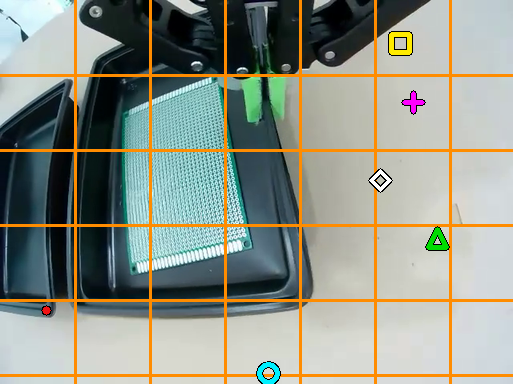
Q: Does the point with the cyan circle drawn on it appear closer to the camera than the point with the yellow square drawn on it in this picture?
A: yes
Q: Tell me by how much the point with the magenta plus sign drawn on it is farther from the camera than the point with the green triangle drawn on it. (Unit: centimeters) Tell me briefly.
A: 2.2 centimeters behind.
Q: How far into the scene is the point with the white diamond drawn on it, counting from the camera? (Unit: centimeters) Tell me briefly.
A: Around 14.6 centimeters.
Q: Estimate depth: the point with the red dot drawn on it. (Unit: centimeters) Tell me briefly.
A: Roughly 14.0 centimeters from the viewpoint.
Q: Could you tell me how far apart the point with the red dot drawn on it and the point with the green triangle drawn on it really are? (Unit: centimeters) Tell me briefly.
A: It comes to 23.7 centimeters.
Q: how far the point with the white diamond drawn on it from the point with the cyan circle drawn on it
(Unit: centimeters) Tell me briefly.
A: Around 11.9 centimeters, point to point.
